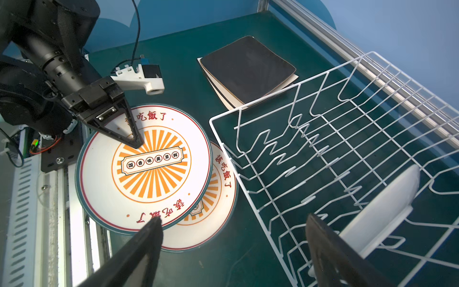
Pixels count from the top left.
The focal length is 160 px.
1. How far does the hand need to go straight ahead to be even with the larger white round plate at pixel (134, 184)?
approx. 12 cm
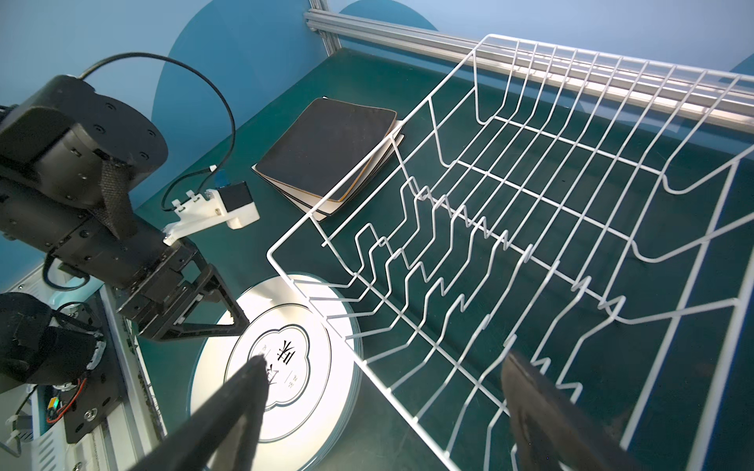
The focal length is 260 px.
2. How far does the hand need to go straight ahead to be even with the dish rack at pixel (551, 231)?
approx. 22 cm
